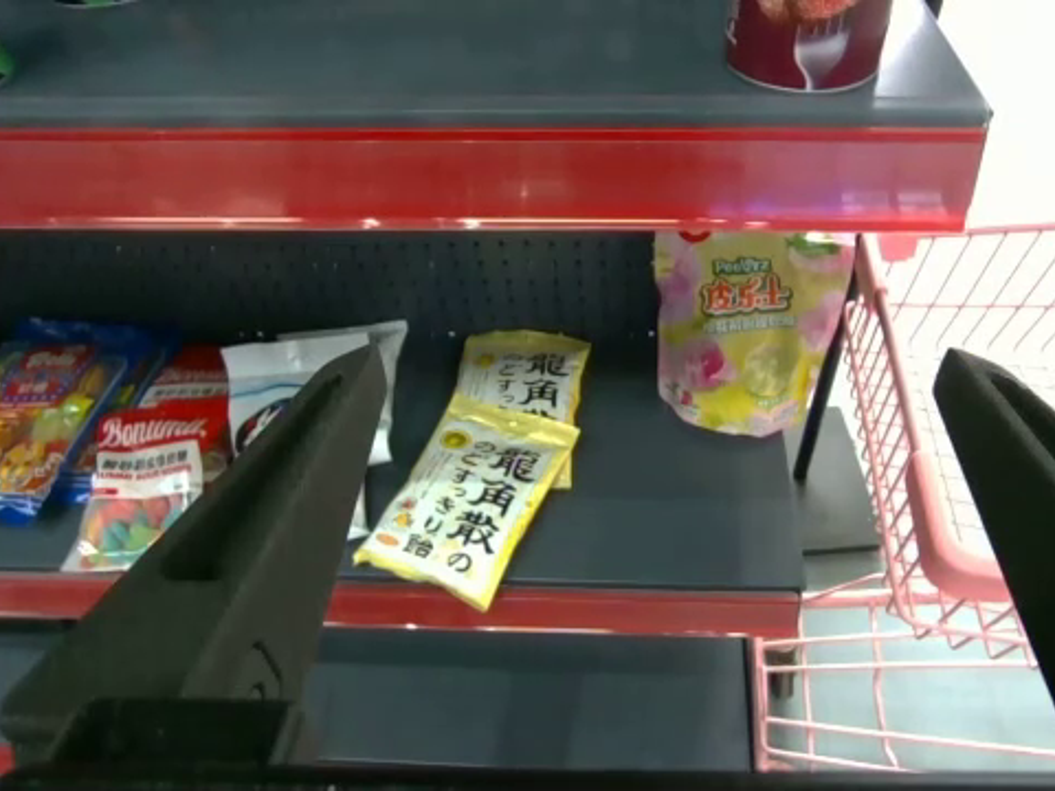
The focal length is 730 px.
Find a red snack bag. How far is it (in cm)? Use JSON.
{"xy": [161, 458], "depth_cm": 65.5}
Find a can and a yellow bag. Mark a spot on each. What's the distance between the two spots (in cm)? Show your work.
Can: at (803, 42), depth: about 28.0 cm
Yellow bag: at (451, 528), depth: about 61.5 cm
Difference in the image plane: about 32.2 cm
Depth difference = 61.5 - 28.0 = 33.5 cm
Straight-line distance = sqrt(difference in the image plane^2 + depth difference^2) = sqrt(32.2^2 + 33.5^2) = 46.5 cm
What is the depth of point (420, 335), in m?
0.790
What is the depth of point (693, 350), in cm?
66.9
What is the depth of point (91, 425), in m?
0.705
